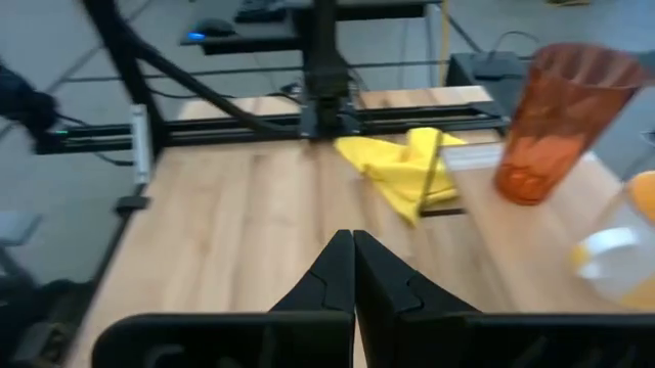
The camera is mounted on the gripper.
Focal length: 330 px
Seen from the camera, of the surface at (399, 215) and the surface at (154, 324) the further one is the surface at (399, 215).
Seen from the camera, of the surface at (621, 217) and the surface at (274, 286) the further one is the surface at (274, 286).
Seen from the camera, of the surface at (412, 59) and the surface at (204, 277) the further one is the surface at (412, 59).
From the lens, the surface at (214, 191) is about 0.615 metres away.
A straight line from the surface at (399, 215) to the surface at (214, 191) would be 0.337 metres long.
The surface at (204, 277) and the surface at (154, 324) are 0.498 metres apart.
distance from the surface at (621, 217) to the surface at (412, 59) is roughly 2.770 metres
